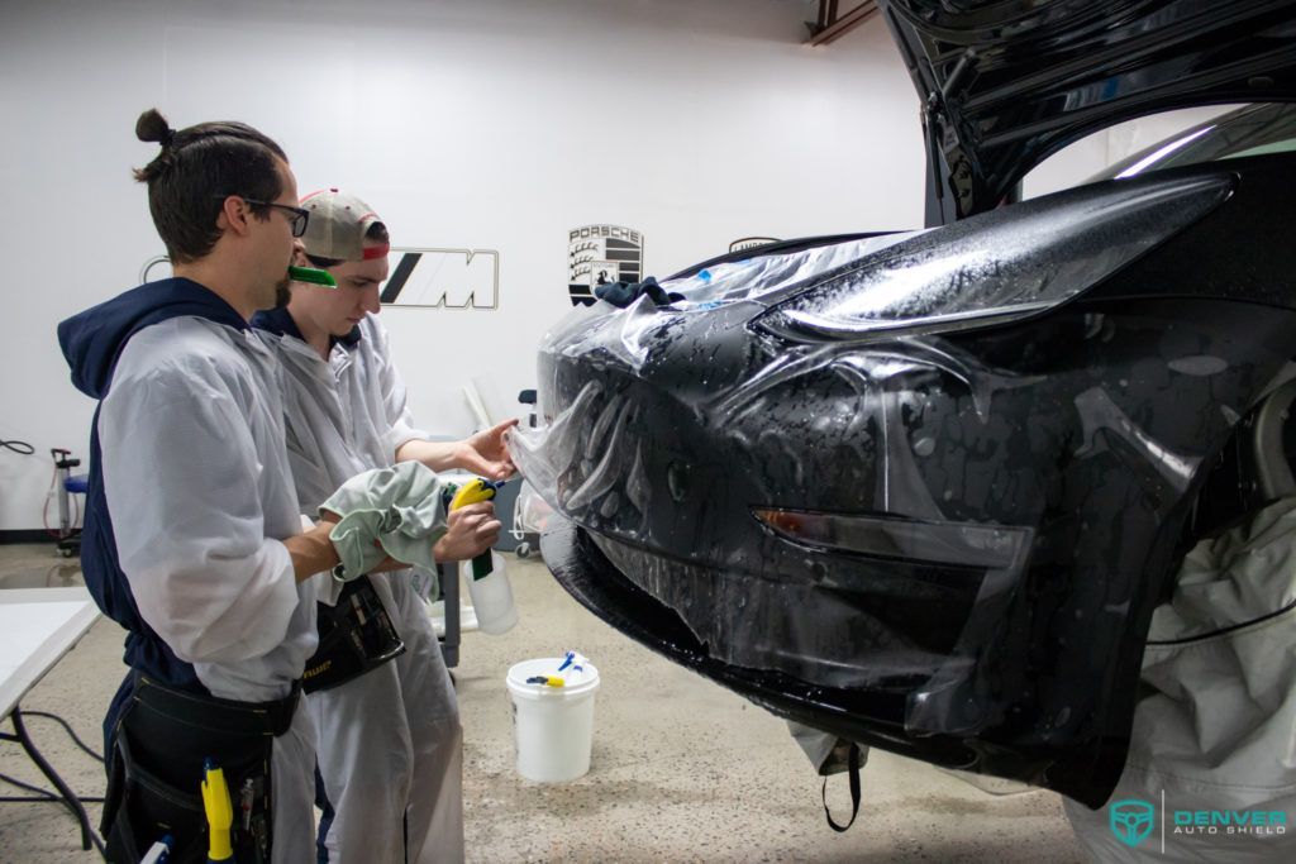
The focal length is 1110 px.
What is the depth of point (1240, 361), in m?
1.08
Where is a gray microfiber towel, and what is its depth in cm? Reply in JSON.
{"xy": [387, 519], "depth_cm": 179.2}
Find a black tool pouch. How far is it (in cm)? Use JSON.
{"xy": [352, 638], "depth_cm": 195.0}
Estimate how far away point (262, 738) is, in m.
1.69
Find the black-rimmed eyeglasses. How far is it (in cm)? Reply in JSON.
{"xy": [287, 211], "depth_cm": 174.5}
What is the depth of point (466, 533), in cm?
183.8
